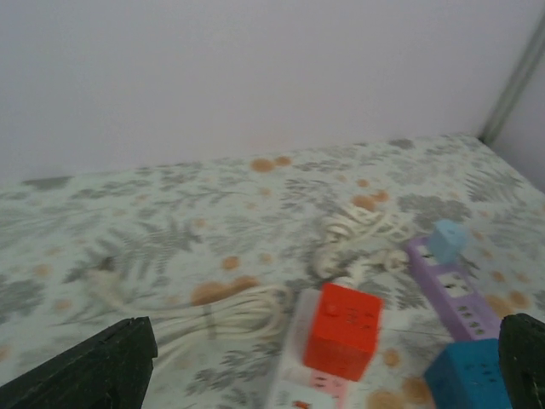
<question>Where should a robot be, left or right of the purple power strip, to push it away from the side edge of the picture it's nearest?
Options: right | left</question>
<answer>right</answer>
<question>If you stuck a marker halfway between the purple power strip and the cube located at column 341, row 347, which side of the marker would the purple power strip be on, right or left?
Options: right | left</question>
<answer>right</answer>
